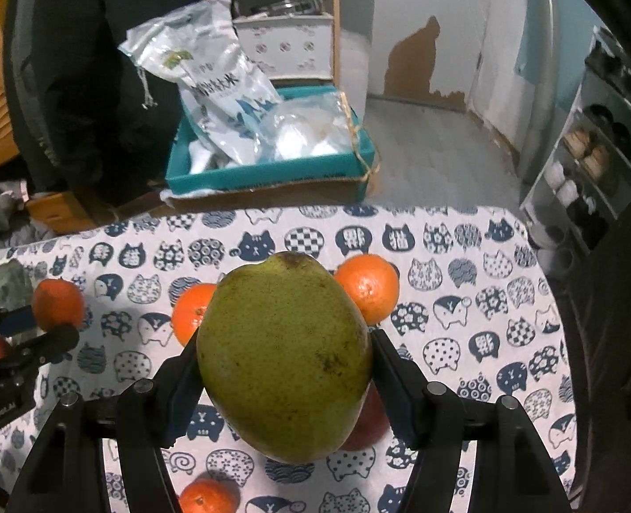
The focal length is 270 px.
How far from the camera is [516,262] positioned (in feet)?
0.89

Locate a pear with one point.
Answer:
[284, 354]

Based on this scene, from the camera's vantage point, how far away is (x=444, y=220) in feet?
0.99

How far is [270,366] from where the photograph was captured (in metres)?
0.07

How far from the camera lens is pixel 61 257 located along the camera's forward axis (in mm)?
265

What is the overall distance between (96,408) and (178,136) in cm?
51.3

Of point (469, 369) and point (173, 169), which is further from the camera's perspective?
point (173, 169)

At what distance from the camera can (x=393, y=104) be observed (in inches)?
53.14

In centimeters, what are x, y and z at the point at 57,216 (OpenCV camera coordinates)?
(-89.4, -15.3, 62.5)

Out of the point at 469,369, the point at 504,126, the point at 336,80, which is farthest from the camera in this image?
the point at 504,126

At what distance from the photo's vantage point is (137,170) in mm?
629

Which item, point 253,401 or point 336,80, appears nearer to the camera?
point 253,401

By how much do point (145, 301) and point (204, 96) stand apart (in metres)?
0.34

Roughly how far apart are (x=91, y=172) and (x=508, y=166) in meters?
1.65

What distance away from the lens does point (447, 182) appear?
0.96 m

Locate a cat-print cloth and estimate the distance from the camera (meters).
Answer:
[456,261], 0.286 meters

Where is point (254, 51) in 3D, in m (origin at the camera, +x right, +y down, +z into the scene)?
(-0.125, -0.470, 0.482)

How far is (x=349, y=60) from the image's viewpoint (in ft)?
2.58

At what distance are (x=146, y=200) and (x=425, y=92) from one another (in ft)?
5.08
